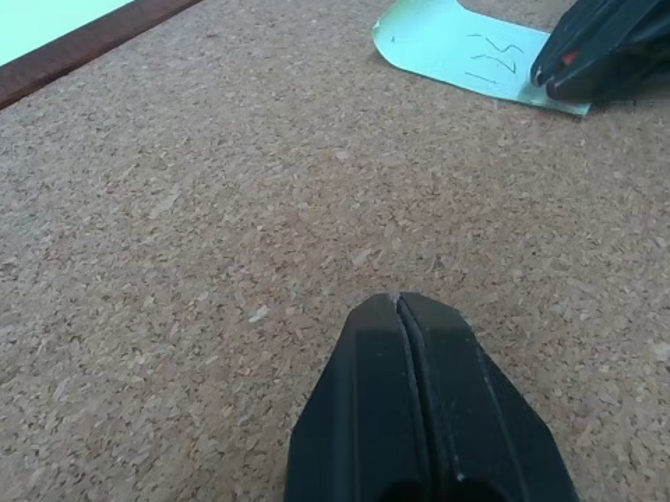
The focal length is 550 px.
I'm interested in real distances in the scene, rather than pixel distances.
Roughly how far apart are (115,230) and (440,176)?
79mm

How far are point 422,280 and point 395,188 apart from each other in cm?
2.9

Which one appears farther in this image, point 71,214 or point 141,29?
point 141,29

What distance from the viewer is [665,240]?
12.3cm

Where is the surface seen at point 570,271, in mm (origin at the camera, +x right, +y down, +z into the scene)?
(50, 4, 117)

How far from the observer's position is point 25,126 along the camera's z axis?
6.10 inches

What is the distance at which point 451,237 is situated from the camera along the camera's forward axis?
0.124 metres

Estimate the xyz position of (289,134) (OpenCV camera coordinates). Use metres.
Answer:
(-0.012, -0.032, 0.151)

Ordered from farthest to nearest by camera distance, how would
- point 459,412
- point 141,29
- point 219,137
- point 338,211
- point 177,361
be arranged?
point 141,29 → point 219,137 → point 338,211 → point 177,361 → point 459,412

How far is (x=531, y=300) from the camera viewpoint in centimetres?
11.2

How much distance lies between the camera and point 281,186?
13.6cm

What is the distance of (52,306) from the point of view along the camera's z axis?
112 mm

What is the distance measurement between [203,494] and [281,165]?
0.082 metres

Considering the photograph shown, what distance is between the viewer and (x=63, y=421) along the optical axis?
9.5 cm

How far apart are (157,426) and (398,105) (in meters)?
0.109

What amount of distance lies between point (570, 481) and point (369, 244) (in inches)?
2.78

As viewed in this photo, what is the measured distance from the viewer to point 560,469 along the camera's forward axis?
2.44 inches

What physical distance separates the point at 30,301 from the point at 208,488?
2.22 inches

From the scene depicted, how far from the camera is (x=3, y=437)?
0.094 meters

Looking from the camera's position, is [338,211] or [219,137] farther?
[219,137]

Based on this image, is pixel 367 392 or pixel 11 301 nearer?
pixel 367 392

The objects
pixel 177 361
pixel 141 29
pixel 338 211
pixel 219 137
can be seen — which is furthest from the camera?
pixel 141 29

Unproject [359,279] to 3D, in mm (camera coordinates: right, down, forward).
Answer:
(5, 6, 116)
